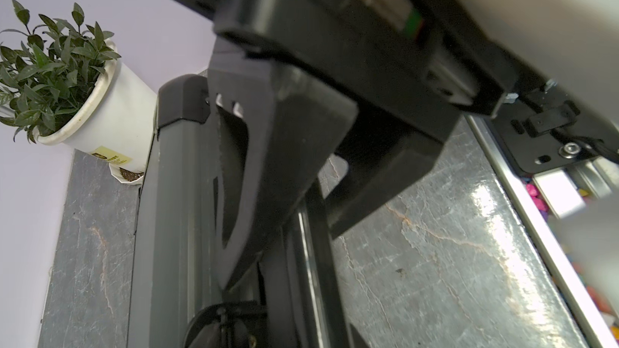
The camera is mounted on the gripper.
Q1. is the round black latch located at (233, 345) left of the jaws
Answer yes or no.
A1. yes

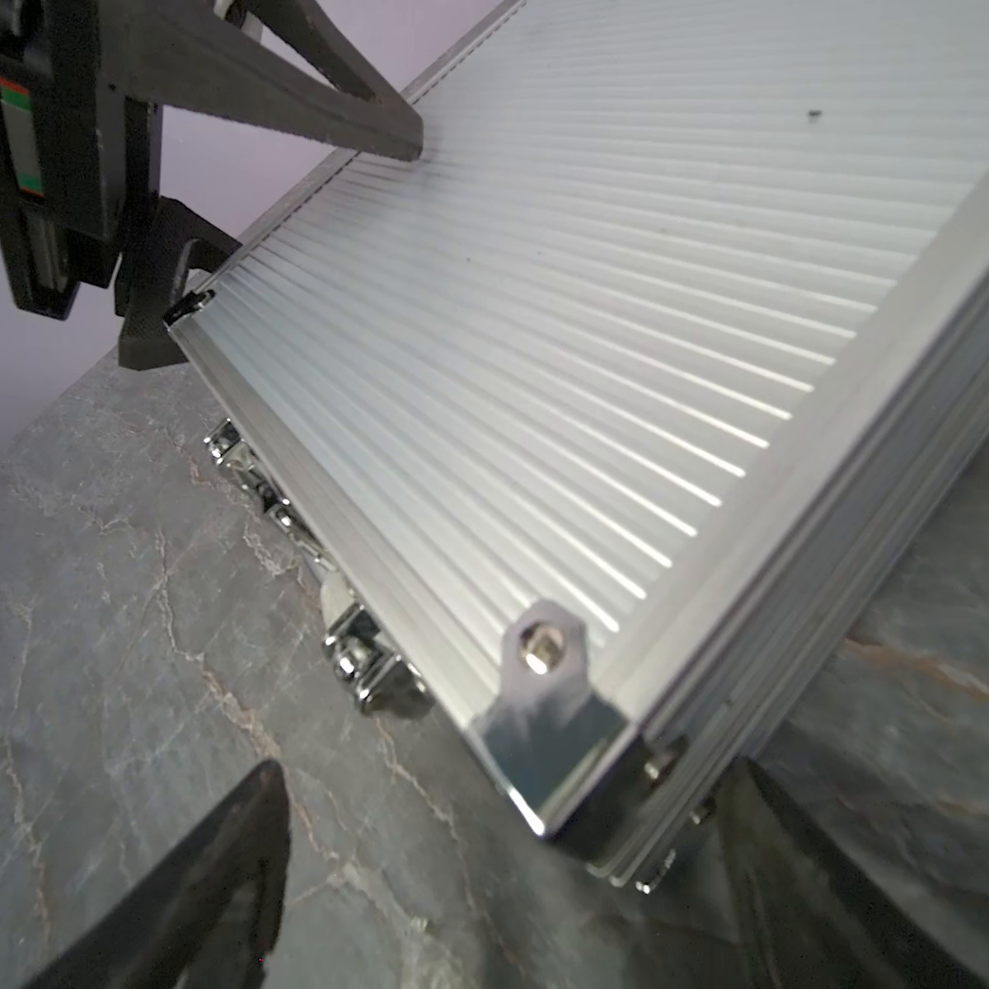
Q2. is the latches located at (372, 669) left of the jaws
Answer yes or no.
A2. yes

